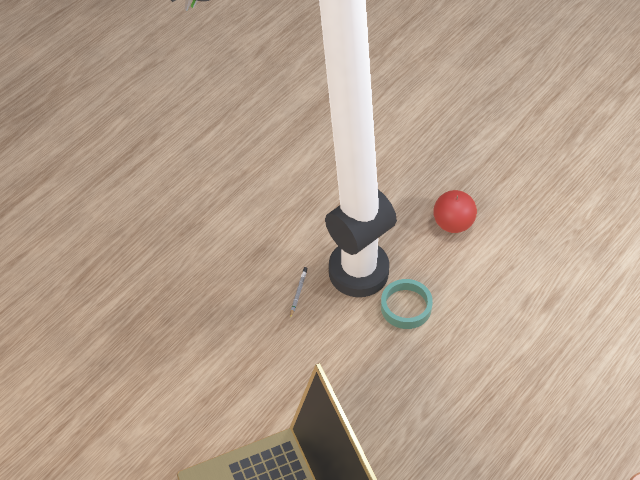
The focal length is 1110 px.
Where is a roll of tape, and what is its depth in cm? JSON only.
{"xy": [411, 287], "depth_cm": 205.6}
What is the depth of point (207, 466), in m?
1.848
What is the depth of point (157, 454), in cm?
187.4
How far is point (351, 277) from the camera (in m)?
2.041
